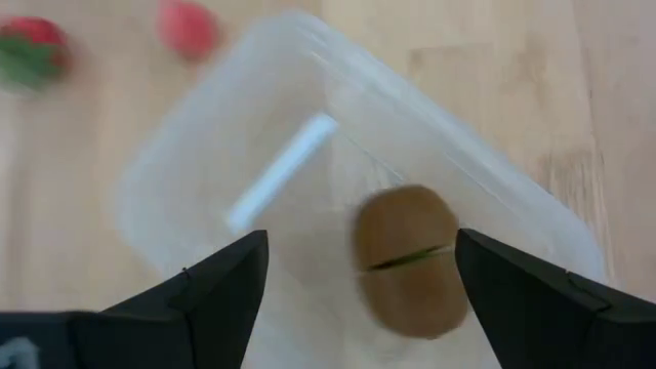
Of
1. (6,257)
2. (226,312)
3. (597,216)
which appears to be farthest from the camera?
(6,257)

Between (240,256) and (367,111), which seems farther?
(367,111)

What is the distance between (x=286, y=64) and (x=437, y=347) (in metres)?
0.18

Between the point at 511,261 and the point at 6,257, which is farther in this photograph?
the point at 6,257

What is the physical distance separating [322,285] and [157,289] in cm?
12.1

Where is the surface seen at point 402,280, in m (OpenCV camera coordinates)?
(0.029, 0.038, 0.133)

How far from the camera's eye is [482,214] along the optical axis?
0.18 m

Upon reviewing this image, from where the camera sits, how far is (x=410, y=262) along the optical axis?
0.434 ft

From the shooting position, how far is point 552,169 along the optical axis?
176 mm

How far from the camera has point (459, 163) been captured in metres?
0.18

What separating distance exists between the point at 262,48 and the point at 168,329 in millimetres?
178

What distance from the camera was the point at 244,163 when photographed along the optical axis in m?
0.19

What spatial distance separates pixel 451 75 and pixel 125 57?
0.20m

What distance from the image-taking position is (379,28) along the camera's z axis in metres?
0.19

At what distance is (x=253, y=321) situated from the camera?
0.09 meters

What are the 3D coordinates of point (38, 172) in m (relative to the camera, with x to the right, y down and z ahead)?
(-0.176, -0.008, 0.199)

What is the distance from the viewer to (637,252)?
168mm

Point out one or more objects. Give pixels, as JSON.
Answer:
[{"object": "clear square tub", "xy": [308, 154]}]
